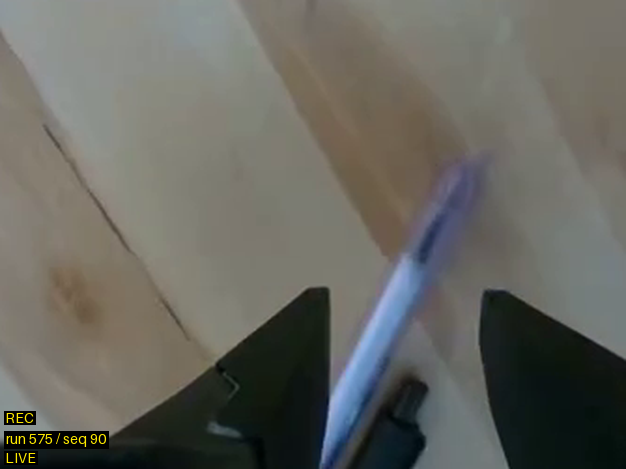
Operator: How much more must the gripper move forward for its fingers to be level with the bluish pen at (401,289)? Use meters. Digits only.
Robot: 0.027
